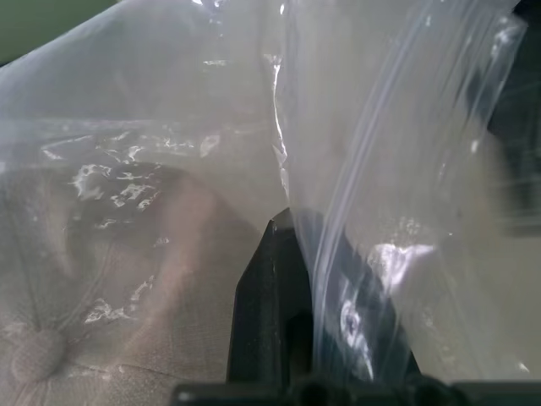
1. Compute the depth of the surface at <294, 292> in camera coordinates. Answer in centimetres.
Estimated at 6.5 cm.
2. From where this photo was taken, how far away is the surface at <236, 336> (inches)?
Somewhere near 2.4 in.
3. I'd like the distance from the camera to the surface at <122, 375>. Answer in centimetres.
About 8.8 cm.
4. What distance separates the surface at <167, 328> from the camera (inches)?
3.7 in.
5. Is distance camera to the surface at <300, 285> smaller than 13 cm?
yes
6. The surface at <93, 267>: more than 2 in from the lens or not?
yes
